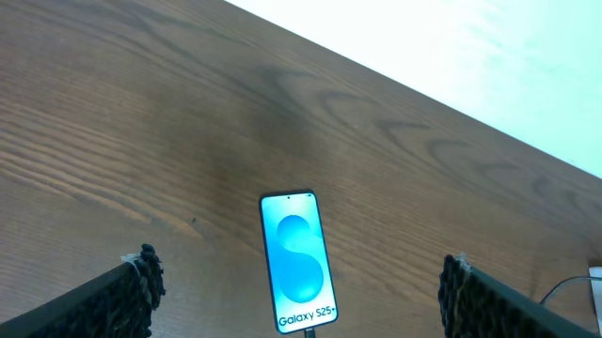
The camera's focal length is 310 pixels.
Projected onto the approach axis, the distance from the fingertips to the phone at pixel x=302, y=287 comes to 0.188 metres.
In the wrist camera image, pointing straight at the phone requires the gripper to move down.
